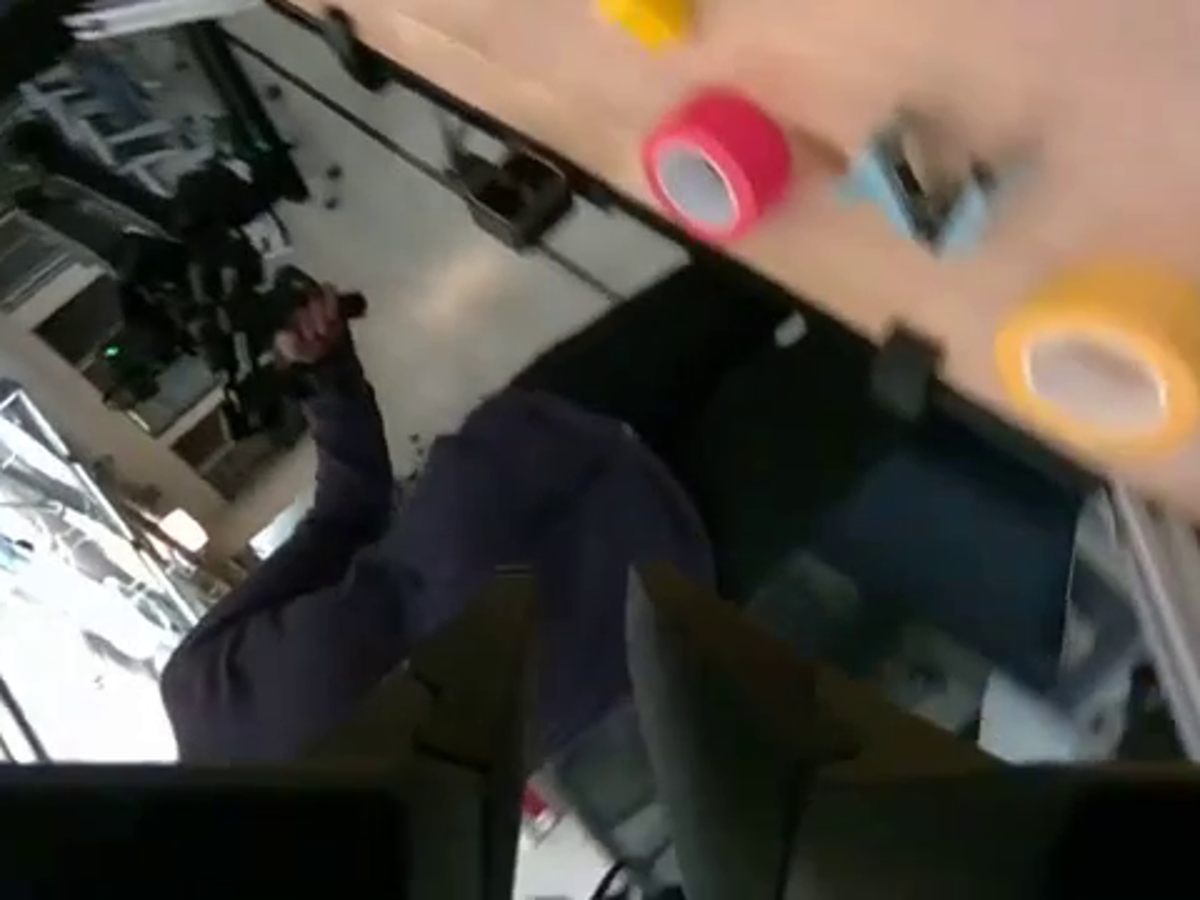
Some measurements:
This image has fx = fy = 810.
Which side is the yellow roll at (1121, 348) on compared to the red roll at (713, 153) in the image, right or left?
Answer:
Right
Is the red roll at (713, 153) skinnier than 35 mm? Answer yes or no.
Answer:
No
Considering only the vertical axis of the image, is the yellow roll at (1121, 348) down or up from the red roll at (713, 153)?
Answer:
Down
